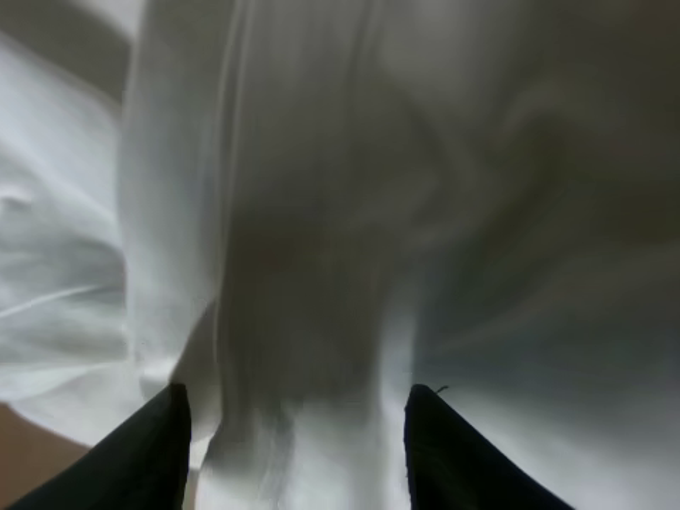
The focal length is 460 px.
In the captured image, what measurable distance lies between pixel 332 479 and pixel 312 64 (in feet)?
0.320

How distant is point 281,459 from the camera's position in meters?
0.113

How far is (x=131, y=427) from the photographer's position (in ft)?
0.231

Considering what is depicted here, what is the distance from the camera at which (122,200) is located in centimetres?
9.3

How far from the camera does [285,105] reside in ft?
0.300

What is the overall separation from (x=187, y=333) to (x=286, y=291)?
0.082 feet

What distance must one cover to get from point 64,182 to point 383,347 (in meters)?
0.077

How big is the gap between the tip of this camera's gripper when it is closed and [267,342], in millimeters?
18

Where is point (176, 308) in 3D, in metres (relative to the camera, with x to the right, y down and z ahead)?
(-0.036, 0.012, 0.100)

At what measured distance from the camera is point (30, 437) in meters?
0.137

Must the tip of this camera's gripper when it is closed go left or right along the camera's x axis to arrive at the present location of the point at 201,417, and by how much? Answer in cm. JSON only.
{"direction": "left", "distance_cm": 2.4}

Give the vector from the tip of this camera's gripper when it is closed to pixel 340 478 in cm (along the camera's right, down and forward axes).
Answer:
(0.9, 2.2, 2.1)

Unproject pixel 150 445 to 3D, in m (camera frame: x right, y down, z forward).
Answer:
(-0.029, 0.029, 0.068)

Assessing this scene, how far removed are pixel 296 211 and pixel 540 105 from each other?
0.051m

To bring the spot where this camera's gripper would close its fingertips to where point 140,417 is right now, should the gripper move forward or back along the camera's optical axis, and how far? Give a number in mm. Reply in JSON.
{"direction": "back", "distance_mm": 21}

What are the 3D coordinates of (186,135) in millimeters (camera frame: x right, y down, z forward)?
(-31, -24, 91)

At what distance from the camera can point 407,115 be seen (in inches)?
3.63

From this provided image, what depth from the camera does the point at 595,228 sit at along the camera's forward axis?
0.307 ft

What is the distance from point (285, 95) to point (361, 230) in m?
0.031

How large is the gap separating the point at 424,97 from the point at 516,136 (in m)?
0.019

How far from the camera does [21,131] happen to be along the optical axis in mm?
88

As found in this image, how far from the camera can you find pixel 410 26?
8.8 cm
